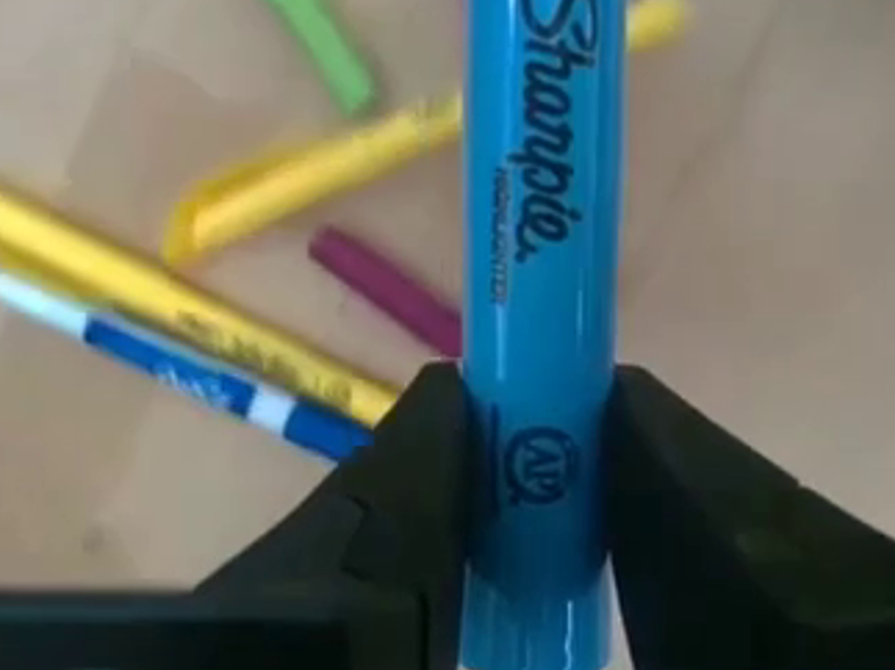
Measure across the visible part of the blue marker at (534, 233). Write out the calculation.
True span ~ 1.6 cm
Opposite edges: (463, 232), (616, 236)
Span in pixels = sqrt((616 - 463)**2 + (236 - 232)**2) = 153 px
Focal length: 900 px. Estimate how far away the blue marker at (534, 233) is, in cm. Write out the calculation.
Distance from the camera = focal length * true span / span in pixels = 900 * 1.6 / 153 = 9.4 cm
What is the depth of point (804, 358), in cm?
21.4
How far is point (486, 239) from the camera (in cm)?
9.7
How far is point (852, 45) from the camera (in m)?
0.206
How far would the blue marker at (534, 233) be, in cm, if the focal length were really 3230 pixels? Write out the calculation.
Distance from the camera = focal length * true span / span in pixels = 3230 * 1.6 / 153 = 33.8 cm
